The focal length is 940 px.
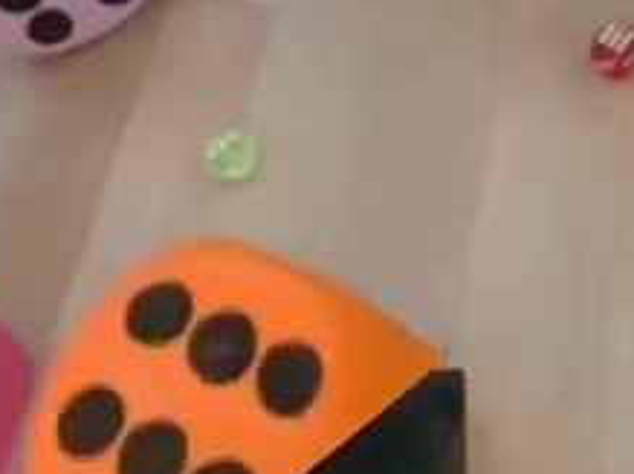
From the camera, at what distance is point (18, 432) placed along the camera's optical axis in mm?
326

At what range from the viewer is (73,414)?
0.762 feet

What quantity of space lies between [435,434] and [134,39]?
0.326m

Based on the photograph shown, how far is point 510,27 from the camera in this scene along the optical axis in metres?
0.335

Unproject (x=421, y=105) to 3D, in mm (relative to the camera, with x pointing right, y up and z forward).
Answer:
(38, 47, 333)

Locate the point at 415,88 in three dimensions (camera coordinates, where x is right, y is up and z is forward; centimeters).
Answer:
(3.6, 5.4, 33.7)

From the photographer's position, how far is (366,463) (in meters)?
0.079

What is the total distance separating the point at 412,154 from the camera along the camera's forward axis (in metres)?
0.325

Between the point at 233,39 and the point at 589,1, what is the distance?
136 millimetres

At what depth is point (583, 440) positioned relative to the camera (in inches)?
10.45

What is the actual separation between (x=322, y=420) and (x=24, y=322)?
168 mm

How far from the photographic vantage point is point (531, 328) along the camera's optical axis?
0.285 m

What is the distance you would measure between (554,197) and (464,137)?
4.0cm

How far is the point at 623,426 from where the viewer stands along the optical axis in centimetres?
26.3

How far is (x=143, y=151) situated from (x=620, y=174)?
0.174 metres

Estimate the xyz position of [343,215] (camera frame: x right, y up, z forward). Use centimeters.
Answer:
(1.0, 0.7, 32.3)

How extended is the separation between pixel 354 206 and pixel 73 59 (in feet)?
0.461

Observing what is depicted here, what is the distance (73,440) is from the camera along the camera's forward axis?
0.755 feet
